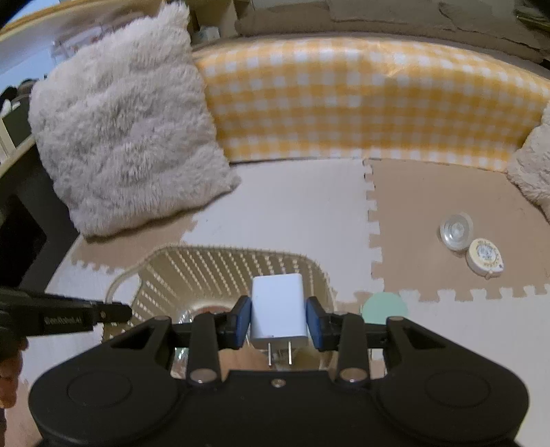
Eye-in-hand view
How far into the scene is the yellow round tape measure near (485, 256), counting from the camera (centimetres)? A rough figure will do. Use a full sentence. From the lens, the yellow round tape measure near (485, 256) is about 25 centimetres away.
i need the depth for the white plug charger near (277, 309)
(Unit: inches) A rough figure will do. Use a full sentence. From where the picture was taken, the white plug charger near (277, 309) is about 5 inches away.
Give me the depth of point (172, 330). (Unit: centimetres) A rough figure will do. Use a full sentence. The depth of point (172, 330) is 8 centimetres.
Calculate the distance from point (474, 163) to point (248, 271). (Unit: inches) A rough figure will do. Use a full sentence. Measured point to point, point (474, 163) and point (248, 271) are 19 inches apart.
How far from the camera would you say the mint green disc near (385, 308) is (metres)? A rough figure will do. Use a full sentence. The depth of the mint green disc near (385, 308) is 0.24 metres.
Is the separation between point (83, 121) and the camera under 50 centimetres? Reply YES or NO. YES
